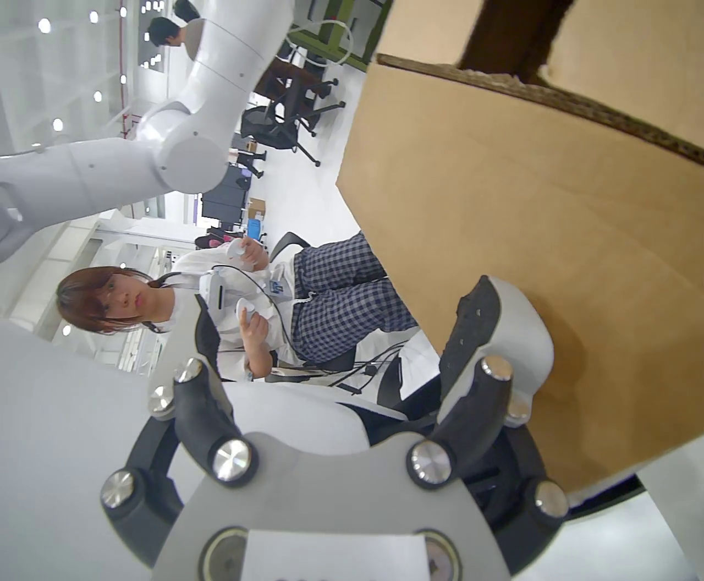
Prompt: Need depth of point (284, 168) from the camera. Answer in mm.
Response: 3427 millimeters, roughly.

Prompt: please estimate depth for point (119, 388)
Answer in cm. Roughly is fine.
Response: About 22 centimeters from the camera.

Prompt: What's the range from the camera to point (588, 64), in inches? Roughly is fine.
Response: Its depth is about 3 inches.

